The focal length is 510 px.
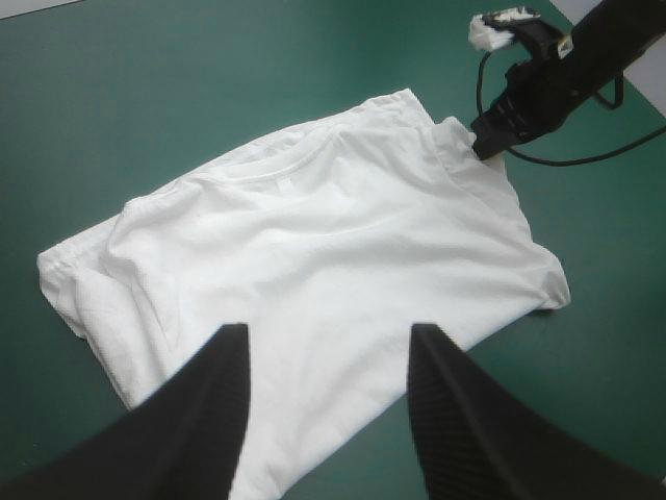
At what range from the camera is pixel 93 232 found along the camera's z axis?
1.530 feet

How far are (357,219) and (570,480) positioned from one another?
468 millimetres

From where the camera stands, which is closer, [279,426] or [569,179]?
[279,426]

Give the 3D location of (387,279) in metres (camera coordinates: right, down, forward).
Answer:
(0.058, 0.055, 0.508)

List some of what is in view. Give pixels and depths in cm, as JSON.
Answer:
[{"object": "shirt", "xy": [312, 251], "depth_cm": 50.2}]

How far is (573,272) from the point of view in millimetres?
554

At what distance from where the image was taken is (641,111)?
0.69 m

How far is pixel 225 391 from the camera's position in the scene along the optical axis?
0.10m

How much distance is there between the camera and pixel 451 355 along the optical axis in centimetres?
9.9

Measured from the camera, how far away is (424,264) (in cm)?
52.4

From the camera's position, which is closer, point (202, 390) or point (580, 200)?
point (202, 390)

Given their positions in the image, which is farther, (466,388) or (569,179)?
(569,179)

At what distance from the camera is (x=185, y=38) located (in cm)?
59.5

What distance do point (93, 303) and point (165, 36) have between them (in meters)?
0.32

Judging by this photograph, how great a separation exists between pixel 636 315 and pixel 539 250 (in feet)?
0.40

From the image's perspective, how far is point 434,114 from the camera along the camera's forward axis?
619 mm

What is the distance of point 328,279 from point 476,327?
0.495 feet

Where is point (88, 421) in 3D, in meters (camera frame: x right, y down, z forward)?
(-0.185, 0.152, 0.401)
